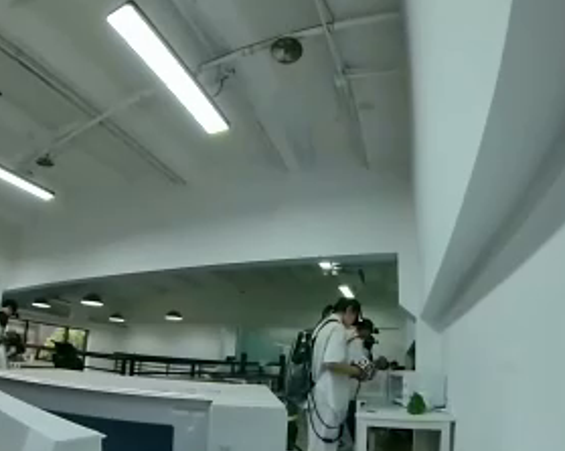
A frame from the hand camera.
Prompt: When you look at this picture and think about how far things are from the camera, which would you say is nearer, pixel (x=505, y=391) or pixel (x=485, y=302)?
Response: pixel (x=505, y=391)

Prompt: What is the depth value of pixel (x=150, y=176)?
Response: 4.34m

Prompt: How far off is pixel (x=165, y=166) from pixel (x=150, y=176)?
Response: 0.59m

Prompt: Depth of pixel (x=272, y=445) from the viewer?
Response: 0.25m

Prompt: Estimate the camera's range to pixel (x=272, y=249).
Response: 3.29m

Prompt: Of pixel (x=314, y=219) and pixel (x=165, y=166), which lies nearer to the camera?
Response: pixel (x=314, y=219)

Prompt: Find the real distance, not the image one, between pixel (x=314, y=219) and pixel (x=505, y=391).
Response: 2.61m

